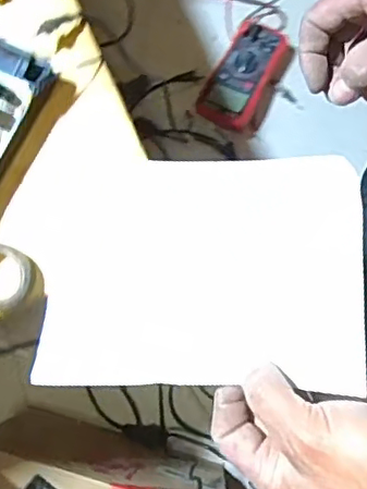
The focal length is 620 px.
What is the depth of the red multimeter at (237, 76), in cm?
104.4
